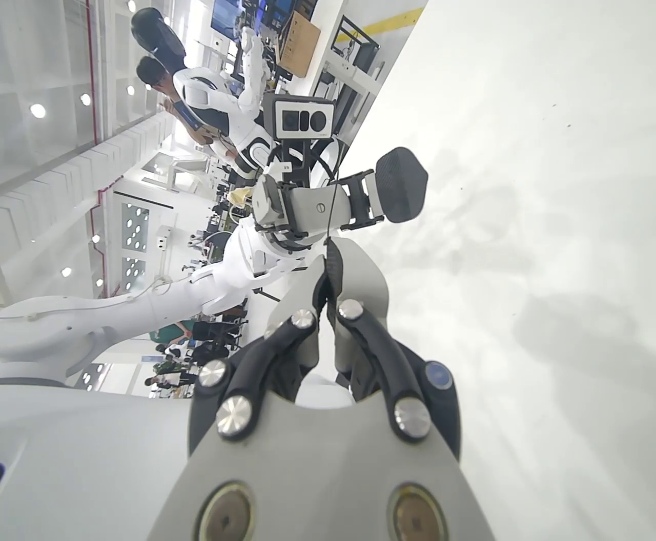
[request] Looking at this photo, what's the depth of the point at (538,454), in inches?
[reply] around 6.2 in
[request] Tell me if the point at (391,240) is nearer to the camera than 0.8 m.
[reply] yes
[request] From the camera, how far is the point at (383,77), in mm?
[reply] around 1736 mm
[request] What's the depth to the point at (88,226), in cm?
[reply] around 447.4 cm
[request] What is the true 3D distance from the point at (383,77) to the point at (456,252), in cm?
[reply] around 204.0 cm
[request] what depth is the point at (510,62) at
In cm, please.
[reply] around 24.2 cm
